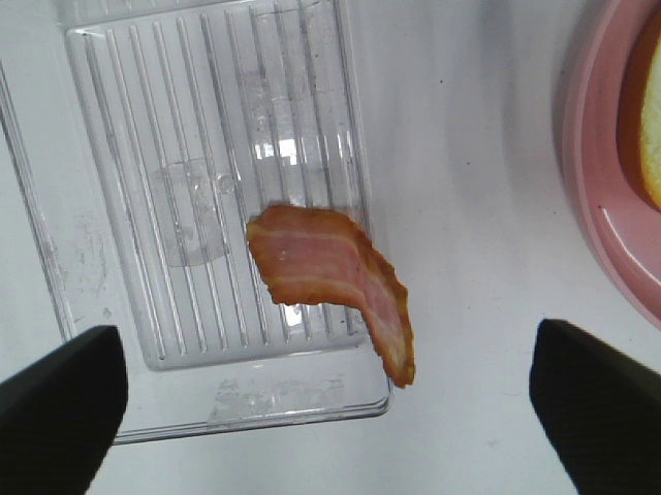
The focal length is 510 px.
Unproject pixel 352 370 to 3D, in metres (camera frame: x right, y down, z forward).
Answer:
(0.013, 0.076, 0.266)

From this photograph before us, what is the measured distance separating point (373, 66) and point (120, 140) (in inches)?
4.89

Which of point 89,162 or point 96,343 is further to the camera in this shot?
point 89,162

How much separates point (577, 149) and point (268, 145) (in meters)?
0.135

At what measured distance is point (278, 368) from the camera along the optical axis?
0.267m

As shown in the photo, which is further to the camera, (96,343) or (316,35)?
(316,35)

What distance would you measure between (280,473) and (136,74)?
219mm

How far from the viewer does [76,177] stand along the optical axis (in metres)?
0.248

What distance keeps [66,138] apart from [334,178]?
0.422ft

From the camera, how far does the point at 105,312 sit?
26.3cm

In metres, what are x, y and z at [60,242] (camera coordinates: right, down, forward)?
(-0.133, 0.009, 0.256)

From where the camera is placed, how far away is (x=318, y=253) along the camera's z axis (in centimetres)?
24.5

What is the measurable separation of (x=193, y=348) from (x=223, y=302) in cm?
3.0

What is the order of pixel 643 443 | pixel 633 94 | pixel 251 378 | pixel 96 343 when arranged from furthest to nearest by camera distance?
pixel 251 378
pixel 633 94
pixel 96 343
pixel 643 443

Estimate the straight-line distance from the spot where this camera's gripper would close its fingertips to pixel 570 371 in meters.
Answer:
0.052

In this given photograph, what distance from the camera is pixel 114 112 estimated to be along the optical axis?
0.241 meters

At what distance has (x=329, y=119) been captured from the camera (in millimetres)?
237

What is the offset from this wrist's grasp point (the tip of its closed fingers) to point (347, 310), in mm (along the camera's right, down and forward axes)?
(10, 12, 138)

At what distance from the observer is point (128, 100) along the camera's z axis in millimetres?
240

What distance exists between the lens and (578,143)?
0.692ft

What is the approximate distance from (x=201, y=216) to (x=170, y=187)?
2.0 centimetres

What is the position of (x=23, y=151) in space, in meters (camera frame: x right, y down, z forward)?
(-0.146, -0.035, 0.246)

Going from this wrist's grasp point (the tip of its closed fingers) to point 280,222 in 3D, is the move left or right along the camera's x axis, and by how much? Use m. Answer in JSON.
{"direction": "left", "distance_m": 0.023}

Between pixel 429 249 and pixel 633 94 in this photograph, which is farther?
pixel 429 249

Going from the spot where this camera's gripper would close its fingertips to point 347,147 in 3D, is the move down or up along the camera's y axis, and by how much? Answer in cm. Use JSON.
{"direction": "up", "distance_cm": 6.8}

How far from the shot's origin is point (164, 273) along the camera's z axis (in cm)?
25.7

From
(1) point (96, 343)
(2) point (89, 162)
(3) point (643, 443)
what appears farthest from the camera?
(2) point (89, 162)
